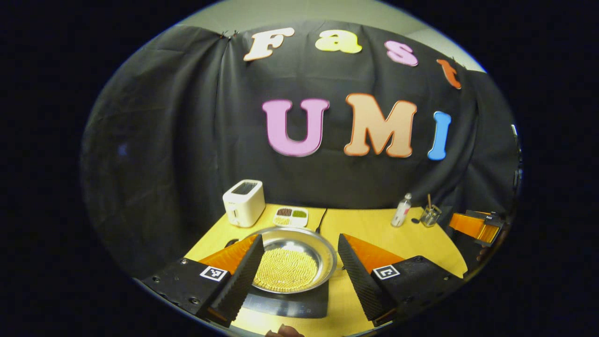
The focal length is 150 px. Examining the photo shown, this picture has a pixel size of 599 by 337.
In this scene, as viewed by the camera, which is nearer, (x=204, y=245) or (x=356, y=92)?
(x=204, y=245)

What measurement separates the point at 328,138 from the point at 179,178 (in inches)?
36.36

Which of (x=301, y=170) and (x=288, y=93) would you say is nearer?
(x=288, y=93)

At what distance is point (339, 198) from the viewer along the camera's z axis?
738 mm

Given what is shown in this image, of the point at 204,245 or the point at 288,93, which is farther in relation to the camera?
the point at 288,93

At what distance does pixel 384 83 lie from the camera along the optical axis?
1.553 ft

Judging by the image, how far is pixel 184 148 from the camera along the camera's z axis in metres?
0.733

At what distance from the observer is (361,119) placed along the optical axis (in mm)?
562

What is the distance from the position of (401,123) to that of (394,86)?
0.200 metres

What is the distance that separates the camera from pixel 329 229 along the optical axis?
0.574m

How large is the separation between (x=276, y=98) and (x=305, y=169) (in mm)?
401

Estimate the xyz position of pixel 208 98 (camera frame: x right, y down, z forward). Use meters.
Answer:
(-0.538, -0.482, 0.671)

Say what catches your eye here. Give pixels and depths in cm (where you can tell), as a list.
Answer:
- pot (293, 267)
- induction cooktop (285, 303)
- toaster (244, 209): 54.2 cm

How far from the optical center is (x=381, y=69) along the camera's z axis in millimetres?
449

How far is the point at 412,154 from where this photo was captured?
57.6 centimetres

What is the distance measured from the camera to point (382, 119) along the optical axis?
1.777 ft

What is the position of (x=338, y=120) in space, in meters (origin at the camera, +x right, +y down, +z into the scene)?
(0.165, -0.241, 0.594)

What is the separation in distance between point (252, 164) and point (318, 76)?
1.912 ft
